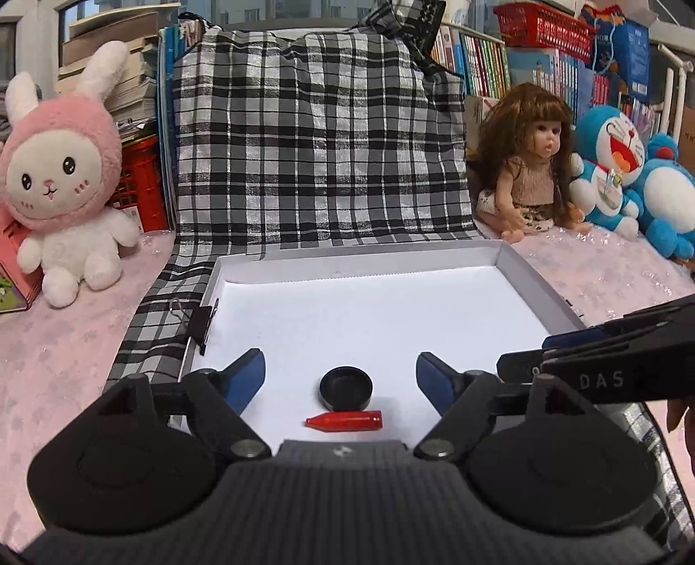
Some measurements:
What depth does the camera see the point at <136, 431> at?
I'd say 0.06 meters.
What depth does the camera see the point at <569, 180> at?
I'd say 0.41 meters.
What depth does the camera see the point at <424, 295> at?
I'd say 0.29 meters.
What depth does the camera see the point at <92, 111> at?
I'd say 0.23 meters.
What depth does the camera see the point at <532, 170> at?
I'd say 0.40 meters.
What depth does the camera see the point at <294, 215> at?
I'd say 0.39 meters.
